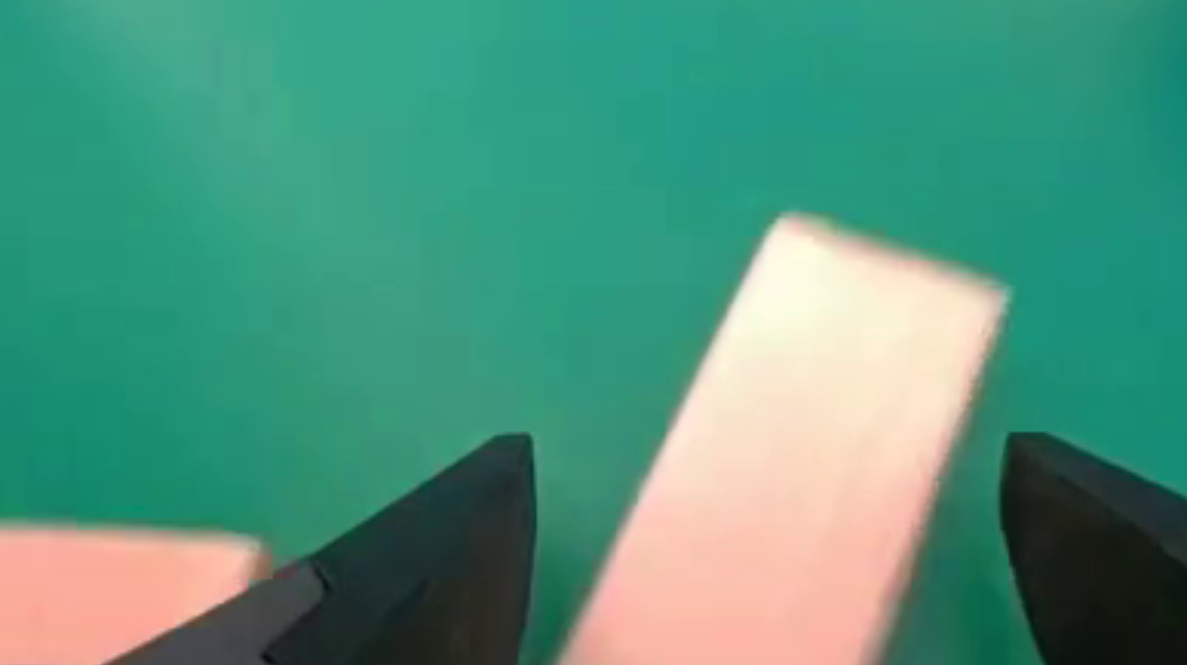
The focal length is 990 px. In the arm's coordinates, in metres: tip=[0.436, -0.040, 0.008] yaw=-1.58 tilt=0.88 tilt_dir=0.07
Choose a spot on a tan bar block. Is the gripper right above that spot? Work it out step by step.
Tan bar block: pixel (759, 516)
Where the gripper would land: (766, 478)
Offset right in the picture ≈ -0.001 m
Offset up in the picture ≈ -0.004 m
Picture right, in the arm's axes = (cos(yaw), sin(yaw)) = (cos(-1.58), sin(-1.58)) = (-0.009, -1.000)
Picture up, in the arm's axes = (-sin(yaw), cos(yaw)) = (1.000, -0.009)
Move = offset right × picture right + offset up × picture up = -0.001 × (-0.009, -1.000) + (-0.004) × (1.000, -0.009) = (-0.004, 0.001) m
Target = tip + move = (0.436, -0.040) + (-0.004, 0.001) = (0.432, -0.039) m
Distance to move = √((-0.004)² + 0.001²) = 0.004 m
Lined up (within 0.02 m)? 0.004 < 0.02, so yes
